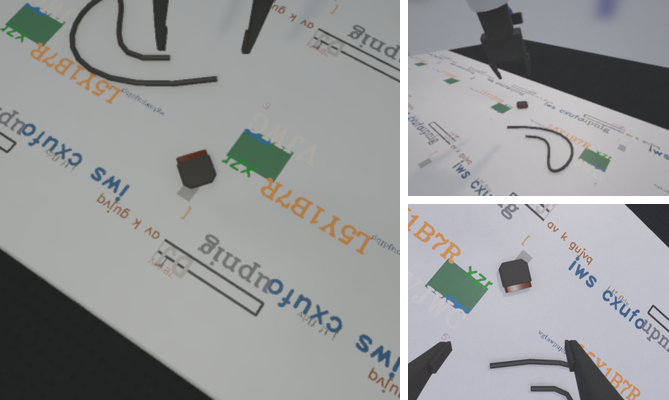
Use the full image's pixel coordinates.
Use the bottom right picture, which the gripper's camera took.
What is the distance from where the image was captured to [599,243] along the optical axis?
0.816ft

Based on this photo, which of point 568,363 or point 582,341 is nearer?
point 568,363

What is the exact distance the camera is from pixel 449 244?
0.216m

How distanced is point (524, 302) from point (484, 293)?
0.048 meters

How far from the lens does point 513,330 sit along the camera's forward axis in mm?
231

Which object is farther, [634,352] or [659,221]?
[659,221]

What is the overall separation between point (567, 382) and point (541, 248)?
6.73 inches

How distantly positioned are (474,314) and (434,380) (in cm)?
8.5

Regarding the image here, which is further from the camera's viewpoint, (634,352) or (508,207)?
(634,352)

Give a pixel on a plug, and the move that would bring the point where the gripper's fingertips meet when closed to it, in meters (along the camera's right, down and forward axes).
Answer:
[515,275], offset (-0.009, -0.055, 0.110)

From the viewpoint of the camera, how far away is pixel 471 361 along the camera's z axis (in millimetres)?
223

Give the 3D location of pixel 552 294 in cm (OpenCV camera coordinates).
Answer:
(1.7, -0.9, 23.9)

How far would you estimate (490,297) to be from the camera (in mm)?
225

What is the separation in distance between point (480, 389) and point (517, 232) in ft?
0.621

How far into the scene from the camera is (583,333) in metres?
0.247

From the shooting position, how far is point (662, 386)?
271 mm

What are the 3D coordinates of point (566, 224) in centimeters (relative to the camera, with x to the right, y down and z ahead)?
(3.4, -9.7, 24.0)

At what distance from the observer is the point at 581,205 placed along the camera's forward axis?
24.3 cm
